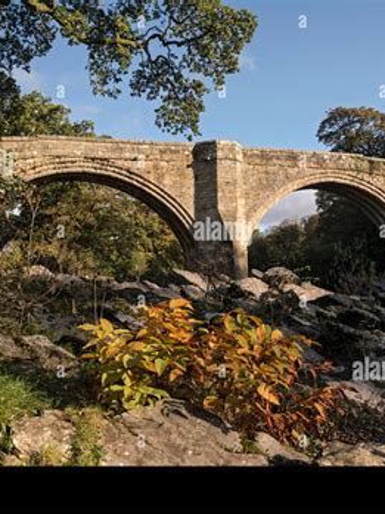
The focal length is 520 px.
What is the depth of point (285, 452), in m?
3.615
